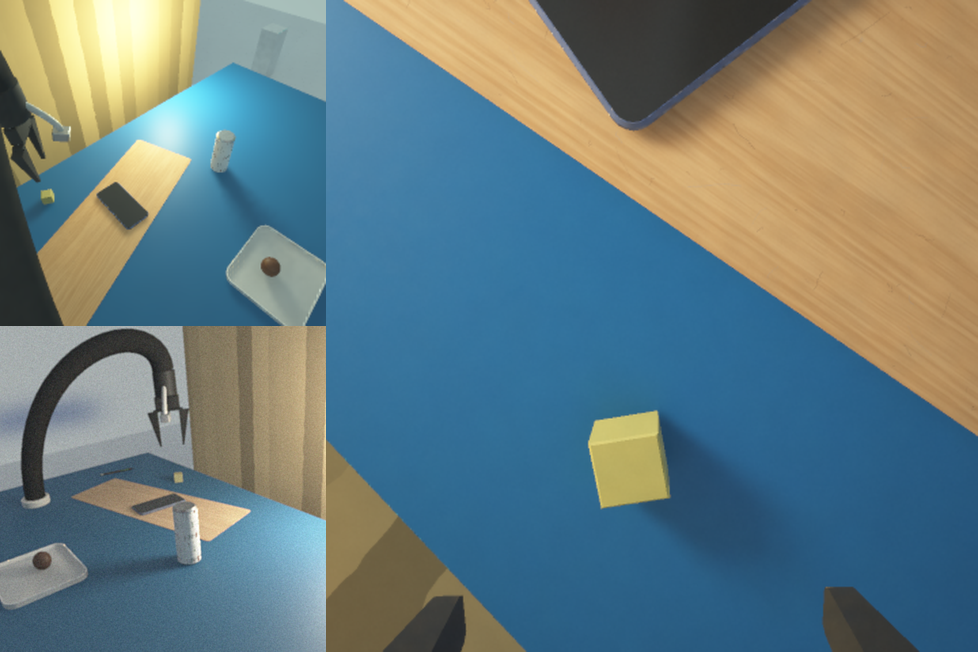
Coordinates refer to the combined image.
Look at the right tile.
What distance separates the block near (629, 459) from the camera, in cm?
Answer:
about 21.4 cm
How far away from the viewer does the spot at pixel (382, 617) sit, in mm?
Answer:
about 503 mm
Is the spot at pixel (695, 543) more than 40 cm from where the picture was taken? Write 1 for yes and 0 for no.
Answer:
0
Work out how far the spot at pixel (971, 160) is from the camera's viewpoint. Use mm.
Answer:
about 221 mm
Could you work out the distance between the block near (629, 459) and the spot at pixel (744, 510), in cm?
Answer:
about 6.8 cm
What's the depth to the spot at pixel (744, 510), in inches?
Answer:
about 9.8 in
